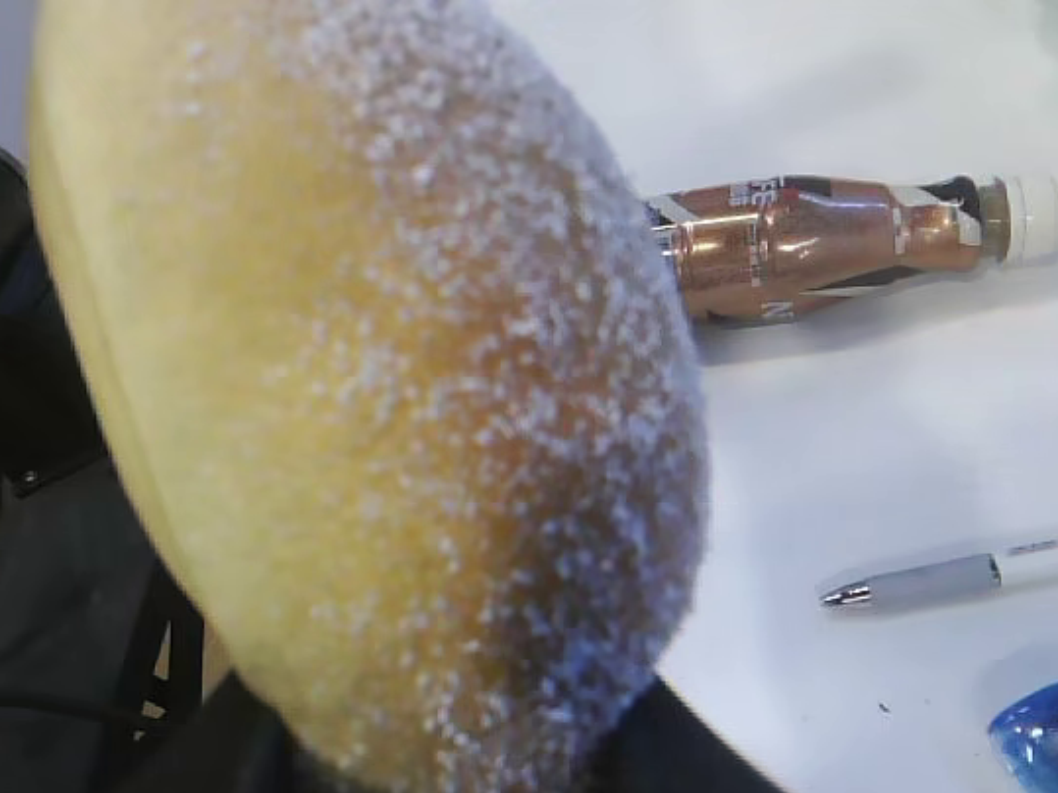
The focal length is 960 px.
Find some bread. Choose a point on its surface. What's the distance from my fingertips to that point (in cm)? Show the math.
Where the fingertips would meet: pixel (431, 635), depth ≈ 12.1 cm
Bread: pixel (370, 299), depth ≈ 7.5 cm
Ahead = object depth − fingertip depth = 7.5 − 12.1 = -4.6 cm
Right of the fingertips ≈ -0.4 cm
Down from the fingertips ≈ -3.6 cm
Distance = √(ahead² + right² + down²) = √((-4.6)² + (-0.4)² + (-3.6)²) = 5.9 cm
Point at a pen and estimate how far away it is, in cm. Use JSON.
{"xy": [980, 574], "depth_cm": 32.2}
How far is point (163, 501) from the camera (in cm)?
8.2
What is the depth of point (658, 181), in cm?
50.8
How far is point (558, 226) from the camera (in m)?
0.08
